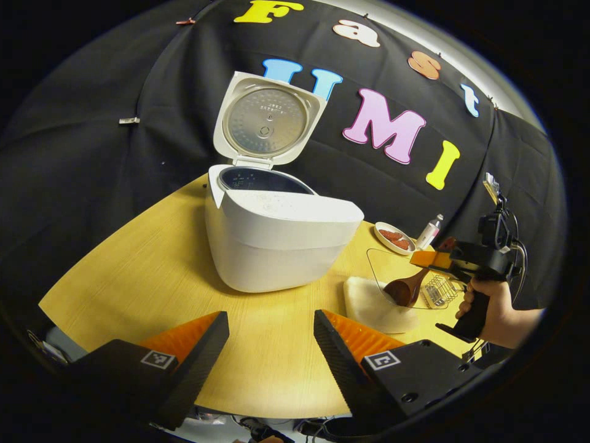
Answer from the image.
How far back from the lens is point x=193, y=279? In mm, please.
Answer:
294 mm
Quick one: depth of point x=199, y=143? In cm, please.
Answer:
70.4 cm
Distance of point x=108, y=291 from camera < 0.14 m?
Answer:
No
